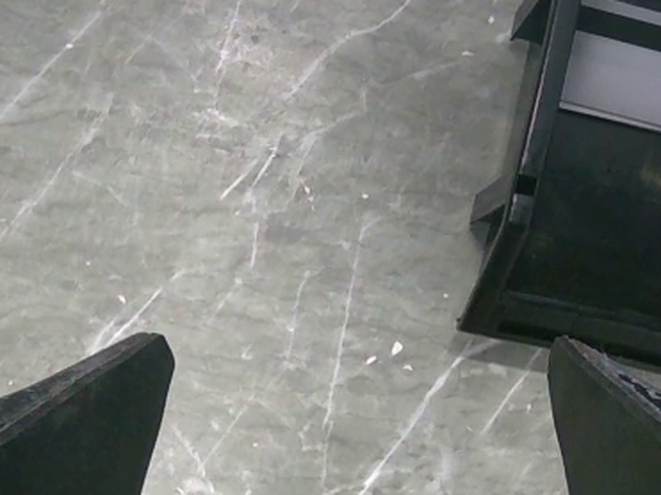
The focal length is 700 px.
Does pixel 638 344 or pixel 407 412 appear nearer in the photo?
pixel 638 344

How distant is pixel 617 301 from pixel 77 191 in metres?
0.254

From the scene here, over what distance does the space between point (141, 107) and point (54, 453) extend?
24.7 cm

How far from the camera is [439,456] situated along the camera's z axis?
1.036 feet

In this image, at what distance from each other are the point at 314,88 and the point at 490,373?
156mm

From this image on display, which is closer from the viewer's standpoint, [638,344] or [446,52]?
[638,344]

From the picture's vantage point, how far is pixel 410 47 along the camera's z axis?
0.331 meters

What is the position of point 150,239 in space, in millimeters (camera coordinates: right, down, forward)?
(-81, -3, 325)

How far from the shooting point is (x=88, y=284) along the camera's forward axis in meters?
0.323

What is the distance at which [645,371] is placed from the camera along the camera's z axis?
318 mm

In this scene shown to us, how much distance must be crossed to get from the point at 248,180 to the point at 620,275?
0.180 meters

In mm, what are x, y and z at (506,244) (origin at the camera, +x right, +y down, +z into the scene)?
(64, -1, 251)

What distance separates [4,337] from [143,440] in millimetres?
210

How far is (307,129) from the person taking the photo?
328 mm

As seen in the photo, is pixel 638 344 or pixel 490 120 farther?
pixel 490 120

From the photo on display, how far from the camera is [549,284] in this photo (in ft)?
1.047

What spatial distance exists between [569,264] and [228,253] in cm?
15.8

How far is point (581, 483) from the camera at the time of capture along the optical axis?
13.4cm

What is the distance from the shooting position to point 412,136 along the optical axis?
1.075 ft

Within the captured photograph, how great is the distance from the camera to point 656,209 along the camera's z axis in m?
0.321

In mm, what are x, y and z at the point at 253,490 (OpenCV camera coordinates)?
(-34, 110, 315)
